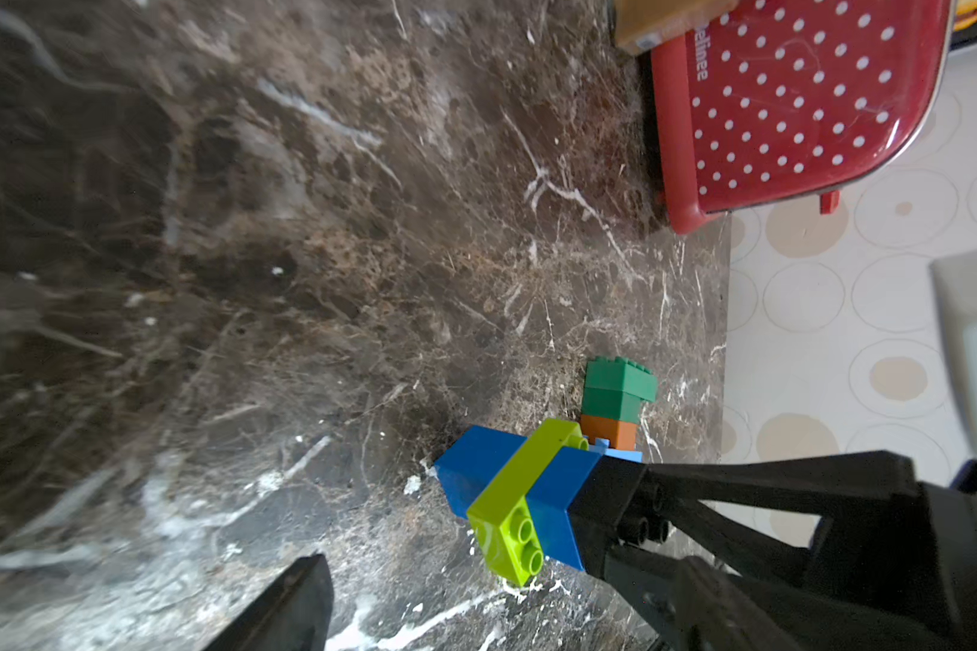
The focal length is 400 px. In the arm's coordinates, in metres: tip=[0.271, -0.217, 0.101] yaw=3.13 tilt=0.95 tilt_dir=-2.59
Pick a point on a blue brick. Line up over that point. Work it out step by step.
Blue brick: pixel (565, 475)
Where the gripper would land: (314, 487)
Offset right in the picture ≈ 0.070 m
Offset up in the picture ≈ 0.001 m
Picture right, in the arm's axes = (cos(yaw), sin(yaw)) = (cos(3.13), sin(3.13)) = (-1.000, 0.012)
Picture up, in the arm's axes = (-sin(yaw), cos(yaw)) = (-0.012, -1.000)
Move = offset right · picture right + offset up · picture up = 0.070 · (-1.000, 0.012) + 0.001 · (-0.012, -1.000) = (-0.070, 0.000) m
Goal = tip + move = (0.271, -0.217) + (-0.070, 0.000) = (0.201, -0.217) m
Length of the move = √((-0.070)² + 0.000²) = 0.070 m
Lined up before the move (within 0.02 m)? 0.070 ≥ 0.02, so no
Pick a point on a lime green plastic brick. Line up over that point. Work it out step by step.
Lime green plastic brick: pixel (497, 512)
Where the gripper would land: (314, 487)
Offset right in the picture ≈ 0.048 m
Offset up in the picture ≈ -0.010 m
Picture right, in the arm's axes = (cos(yaw), sin(yaw)) = (cos(3.13), sin(3.13)) = (-1.000, 0.012)
Picture up, in the arm's axes = (-sin(yaw), cos(yaw)) = (-0.012, -1.000)
Move = offset right · picture right + offset up · picture up = 0.048 · (-1.000, 0.012) + (-0.010) · (-0.012, -1.000) = (-0.048, 0.011) m
Goal = tip + move = (0.271, -0.217) + (-0.048, 0.011) = (0.223, -0.206) m
Length of the move = √((-0.048)² + 0.011²) = 0.049 m
Lined up before the move (within 0.02 m)? 0.049 ≥ 0.02, so no
